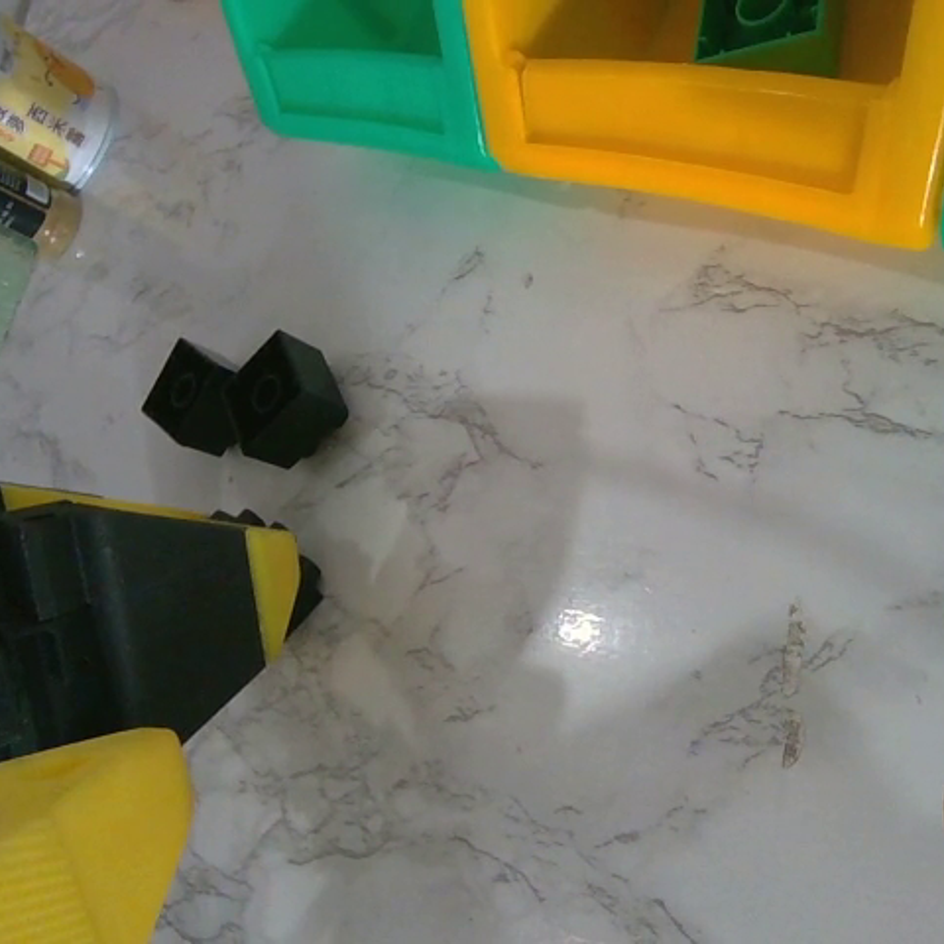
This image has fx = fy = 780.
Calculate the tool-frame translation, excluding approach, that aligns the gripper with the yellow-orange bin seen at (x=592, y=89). Right 0.5 centimeters; up 7.9 centimeters.
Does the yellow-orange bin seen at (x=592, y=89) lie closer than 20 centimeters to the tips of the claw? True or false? True.
